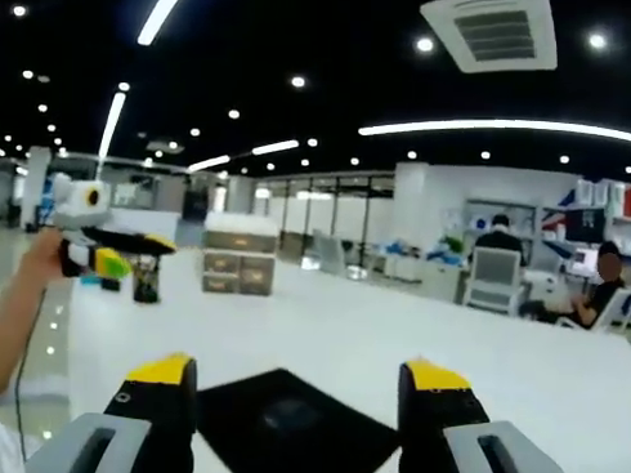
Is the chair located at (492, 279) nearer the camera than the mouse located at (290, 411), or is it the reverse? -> mouse
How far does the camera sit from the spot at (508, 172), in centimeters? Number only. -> 409
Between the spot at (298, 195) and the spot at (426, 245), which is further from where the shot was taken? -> spot at (298, 195)
